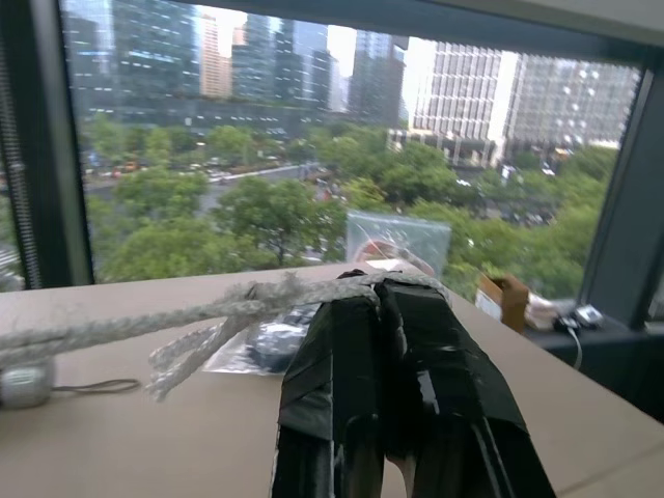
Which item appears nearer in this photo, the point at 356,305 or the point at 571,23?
the point at 356,305

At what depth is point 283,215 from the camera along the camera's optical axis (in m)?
1.04

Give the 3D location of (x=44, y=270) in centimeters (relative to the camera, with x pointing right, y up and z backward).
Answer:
(-58.1, -4.5, -83.0)

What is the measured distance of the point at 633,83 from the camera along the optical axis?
1.12 meters

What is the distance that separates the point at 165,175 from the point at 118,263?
235mm

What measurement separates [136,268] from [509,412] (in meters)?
1.03

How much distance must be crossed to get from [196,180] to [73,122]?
0.27m

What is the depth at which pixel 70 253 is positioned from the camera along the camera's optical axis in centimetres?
85.9

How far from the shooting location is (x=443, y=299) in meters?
0.08

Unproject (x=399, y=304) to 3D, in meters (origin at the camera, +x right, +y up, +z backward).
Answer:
(0.014, -0.010, -0.076)

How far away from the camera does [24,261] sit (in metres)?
0.78

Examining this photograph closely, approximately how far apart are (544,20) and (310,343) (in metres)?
0.97

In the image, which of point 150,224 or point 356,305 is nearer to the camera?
point 356,305

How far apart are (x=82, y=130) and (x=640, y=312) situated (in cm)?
143.5

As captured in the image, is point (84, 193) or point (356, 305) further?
point (84, 193)

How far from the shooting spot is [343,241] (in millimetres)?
1104

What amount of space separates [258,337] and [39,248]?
26.42 inches

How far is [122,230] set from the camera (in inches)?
37.05

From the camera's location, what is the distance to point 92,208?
90.8 cm

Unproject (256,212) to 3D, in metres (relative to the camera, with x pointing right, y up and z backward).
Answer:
(-0.174, 0.091, -1.021)

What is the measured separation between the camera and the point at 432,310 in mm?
75
